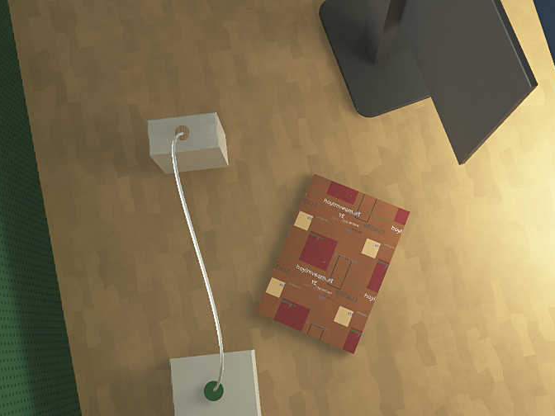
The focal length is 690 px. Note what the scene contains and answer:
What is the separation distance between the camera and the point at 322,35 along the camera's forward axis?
3.854ft

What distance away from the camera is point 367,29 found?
1108 millimetres

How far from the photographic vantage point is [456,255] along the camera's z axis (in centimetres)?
110.1

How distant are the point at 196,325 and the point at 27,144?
56.9 centimetres

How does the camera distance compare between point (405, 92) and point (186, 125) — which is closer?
point (186, 125)

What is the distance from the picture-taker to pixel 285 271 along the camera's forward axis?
109.7 cm

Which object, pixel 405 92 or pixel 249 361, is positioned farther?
pixel 405 92

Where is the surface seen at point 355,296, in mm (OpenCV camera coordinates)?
(122, 139, 1085)

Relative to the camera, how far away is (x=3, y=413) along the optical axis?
1.005 meters

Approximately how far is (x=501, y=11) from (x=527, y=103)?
19.53 inches

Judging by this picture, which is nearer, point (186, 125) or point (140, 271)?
point (186, 125)

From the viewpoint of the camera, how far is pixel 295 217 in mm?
1121

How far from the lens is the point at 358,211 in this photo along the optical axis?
1109mm

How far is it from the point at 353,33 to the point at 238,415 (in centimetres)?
64.2

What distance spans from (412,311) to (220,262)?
1.025 ft

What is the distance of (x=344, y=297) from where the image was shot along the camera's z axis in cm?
108.6

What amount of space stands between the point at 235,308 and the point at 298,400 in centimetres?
17.2

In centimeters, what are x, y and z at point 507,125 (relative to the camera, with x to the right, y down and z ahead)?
(37.5, -13.4, 113.4)

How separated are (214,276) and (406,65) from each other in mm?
469

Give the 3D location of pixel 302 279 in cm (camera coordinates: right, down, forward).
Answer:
(4.0, 11.3, 109.3)

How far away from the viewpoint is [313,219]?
1109 mm
